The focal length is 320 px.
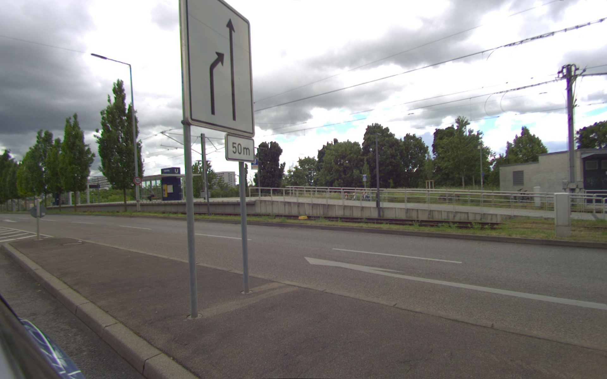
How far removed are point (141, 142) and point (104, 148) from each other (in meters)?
3.10

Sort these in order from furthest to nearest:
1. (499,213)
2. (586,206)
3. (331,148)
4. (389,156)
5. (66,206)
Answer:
(66,206), (331,148), (389,156), (499,213), (586,206)

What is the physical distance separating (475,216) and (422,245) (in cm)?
848

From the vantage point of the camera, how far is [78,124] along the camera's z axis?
1294 inches

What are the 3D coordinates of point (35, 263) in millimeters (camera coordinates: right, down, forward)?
(-5372, 1495, 6434)

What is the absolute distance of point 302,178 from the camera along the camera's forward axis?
144 feet

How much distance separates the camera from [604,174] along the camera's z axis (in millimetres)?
22324

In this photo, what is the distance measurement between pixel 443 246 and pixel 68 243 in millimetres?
10485

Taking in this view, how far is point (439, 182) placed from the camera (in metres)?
39.5

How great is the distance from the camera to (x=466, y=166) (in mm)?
28907

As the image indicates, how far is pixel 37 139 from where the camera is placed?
39.4 m

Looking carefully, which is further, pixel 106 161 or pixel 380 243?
pixel 106 161

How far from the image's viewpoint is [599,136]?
39369 millimetres

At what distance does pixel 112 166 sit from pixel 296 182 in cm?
2235

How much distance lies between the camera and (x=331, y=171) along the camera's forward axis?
155 ft

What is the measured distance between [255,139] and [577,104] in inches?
798

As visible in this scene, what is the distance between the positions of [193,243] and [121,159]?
19.3 meters

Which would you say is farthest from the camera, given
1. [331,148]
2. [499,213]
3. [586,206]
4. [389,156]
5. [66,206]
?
[66,206]

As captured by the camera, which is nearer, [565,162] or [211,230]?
[211,230]

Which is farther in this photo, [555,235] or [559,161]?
[559,161]

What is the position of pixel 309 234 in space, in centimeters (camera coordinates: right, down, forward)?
(37, 159, 1129)

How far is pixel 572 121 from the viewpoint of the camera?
1894cm

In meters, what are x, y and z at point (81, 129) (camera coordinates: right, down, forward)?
(-22.99, -6.10, 33.38)
